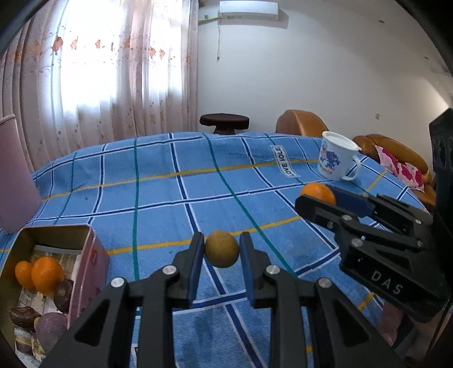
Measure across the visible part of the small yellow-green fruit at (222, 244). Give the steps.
Physical size ≈ 2.7 cm
Opposite edges: (222, 230), (222, 268)
Size in pixels = 268 - 230 = 38 px
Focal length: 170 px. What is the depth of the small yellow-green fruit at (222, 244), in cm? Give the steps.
Depth = focal length * physical size / size in pixels = 170 * 2.7 / 38 = 12.1 cm
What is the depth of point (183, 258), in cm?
8.9
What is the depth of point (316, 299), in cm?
5.8
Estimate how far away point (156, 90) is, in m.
1.393
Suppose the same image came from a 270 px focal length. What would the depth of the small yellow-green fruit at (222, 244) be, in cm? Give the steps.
Depth = focal length * physical size / size in pixels = 270 * 2.7 / 38 = 19.2 cm
